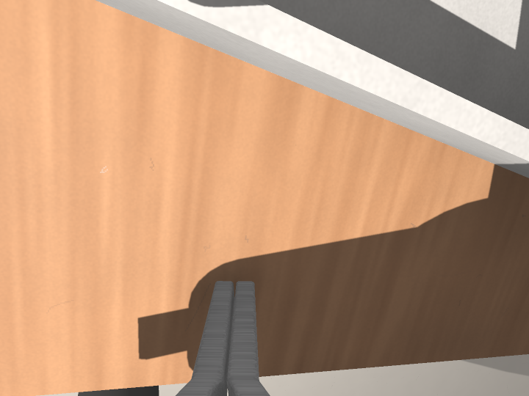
(1) Could you estimate how far the surface at [389, 196] is from the fingertips of the gripper?
(a) 5.1 cm
(b) 11.1 cm
Solution: (a)
(2) Could you estimate how far the surface at [406, 298] is from the fingertips of the gripper?
(a) 3.6 cm
(b) 5.8 cm
Solution: (b)
(3) Could you estimate how far the surface at [522, 80] is from the fingertips of the gripper?
(a) 14.4 cm
(b) 9.7 cm
(c) 6.5 cm
(d) 21.4 cm
Solution: (b)
